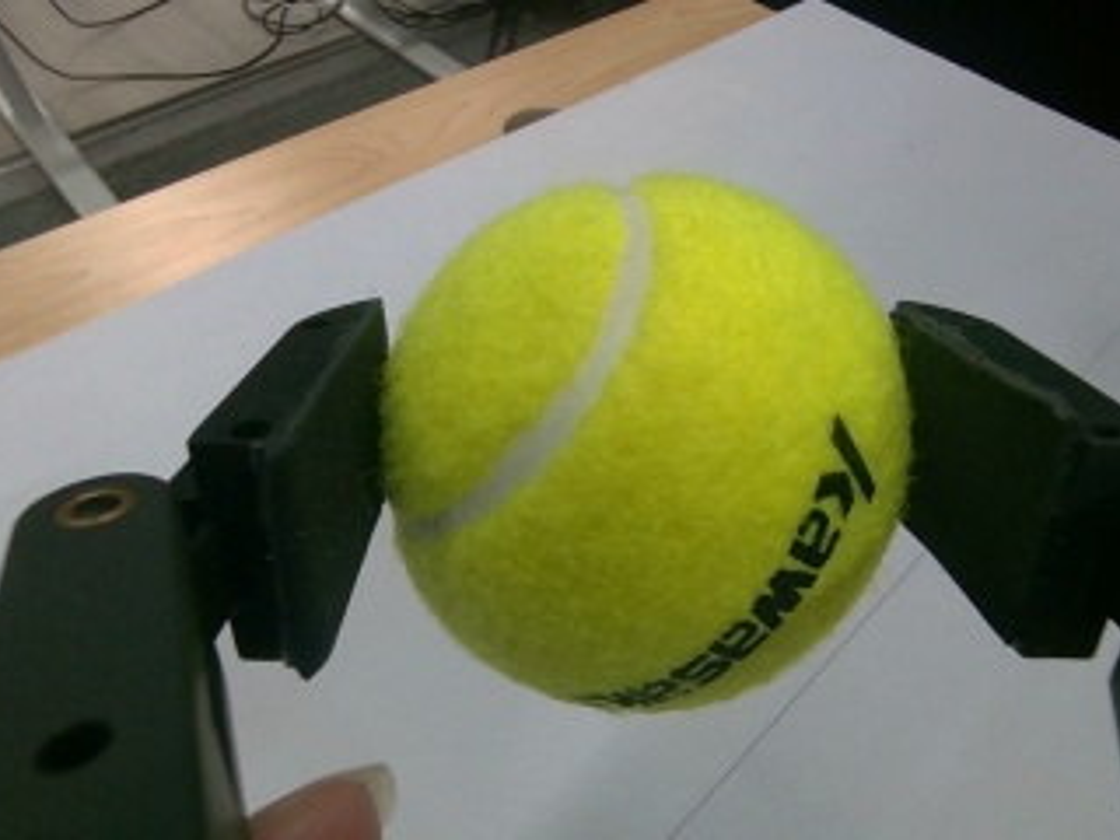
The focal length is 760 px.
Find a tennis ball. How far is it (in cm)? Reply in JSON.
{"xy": [645, 414], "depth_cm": 7.7}
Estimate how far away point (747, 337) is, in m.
0.080
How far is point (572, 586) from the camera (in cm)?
8.3
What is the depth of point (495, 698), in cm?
22.7
